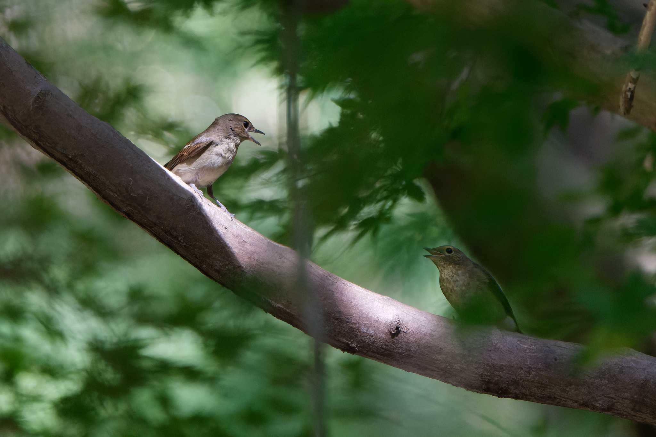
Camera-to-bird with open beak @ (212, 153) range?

About 32.3 inches.

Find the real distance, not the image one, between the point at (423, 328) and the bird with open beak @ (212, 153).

About 12.3 inches.

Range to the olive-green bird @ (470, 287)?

About 27.1 inches.

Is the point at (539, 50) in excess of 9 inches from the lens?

Yes.

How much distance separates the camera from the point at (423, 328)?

About 26.1 inches.

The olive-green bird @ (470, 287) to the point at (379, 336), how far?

About 3.8 inches.

